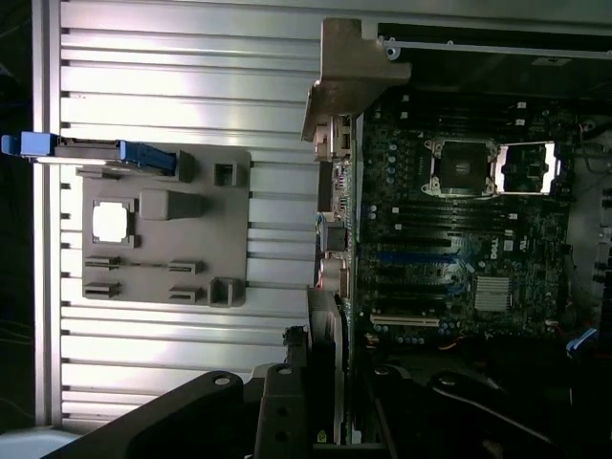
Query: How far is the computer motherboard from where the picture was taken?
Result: 47.8 centimeters
